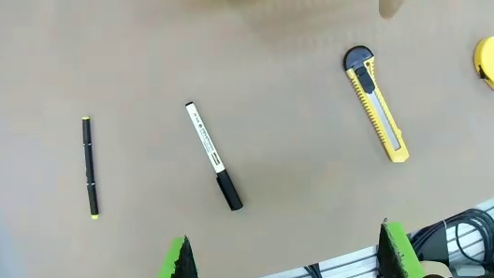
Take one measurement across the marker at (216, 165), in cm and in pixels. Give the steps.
Actual size ≈ 13.6 cm
Opposite edges: (187, 103), (237, 209)
Apparent size = √((237 - 187)² + (209 - 103)²) = 117 px
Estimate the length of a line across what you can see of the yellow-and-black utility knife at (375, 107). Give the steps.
Actual size ≈ 14.2 cm
Opposite edges: (354, 47), (394, 161)
Apparent size = √((394 - 354)² + (161 - 47)²) = 121 px
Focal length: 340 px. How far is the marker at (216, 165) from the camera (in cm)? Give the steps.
Depth = focal length · actual size / apparent size = 340 · 13.6 / 117 = 39.5 cm
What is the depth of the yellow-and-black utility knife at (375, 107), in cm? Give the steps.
Depth = focal length · actual size / apparent size = 340 · 14.2 / 121 = 39.9 cm
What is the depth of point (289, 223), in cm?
40.2
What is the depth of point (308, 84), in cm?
38.3
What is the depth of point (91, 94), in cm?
39.1
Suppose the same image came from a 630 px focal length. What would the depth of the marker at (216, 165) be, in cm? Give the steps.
Depth = focal length · actual size / apparent size = 630 · 13.6 / 117 = 73.2 cm
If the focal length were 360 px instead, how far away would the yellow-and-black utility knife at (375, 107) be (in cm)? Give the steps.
Depth = focal length · actual size / apparent size = 360 · 14.2 / 121 = 42.2 cm
